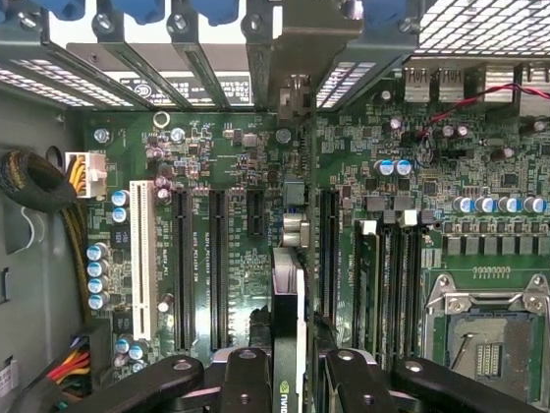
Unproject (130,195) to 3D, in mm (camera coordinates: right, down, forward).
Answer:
(-80, -6, 211)

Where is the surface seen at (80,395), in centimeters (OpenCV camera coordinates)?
(-10.0, 9.7, 19.5)

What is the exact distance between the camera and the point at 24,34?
10.3 centimetres

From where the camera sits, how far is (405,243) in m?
0.217

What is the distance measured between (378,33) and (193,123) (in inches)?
5.15

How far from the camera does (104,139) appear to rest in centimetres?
21.1

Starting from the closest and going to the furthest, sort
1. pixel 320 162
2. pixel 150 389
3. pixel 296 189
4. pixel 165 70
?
pixel 150 389 < pixel 165 70 < pixel 296 189 < pixel 320 162

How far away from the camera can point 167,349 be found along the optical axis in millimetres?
221

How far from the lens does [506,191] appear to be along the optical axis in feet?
0.722

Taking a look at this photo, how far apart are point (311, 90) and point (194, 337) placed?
150 millimetres

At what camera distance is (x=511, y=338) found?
22.4cm

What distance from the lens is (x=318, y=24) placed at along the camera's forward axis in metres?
0.099

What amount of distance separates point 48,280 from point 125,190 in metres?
0.060

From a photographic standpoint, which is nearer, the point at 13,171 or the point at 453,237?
the point at 13,171

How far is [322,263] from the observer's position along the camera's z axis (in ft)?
0.717

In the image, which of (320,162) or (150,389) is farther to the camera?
(320,162)

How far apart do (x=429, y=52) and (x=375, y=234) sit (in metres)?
0.092

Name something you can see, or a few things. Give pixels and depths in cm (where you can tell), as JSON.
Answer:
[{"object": "open processor socket", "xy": [483, 342], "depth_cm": 22.4}, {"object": "green motherboard", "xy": [351, 161], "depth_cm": 21.7}, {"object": "gpu", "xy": [289, 329]}]
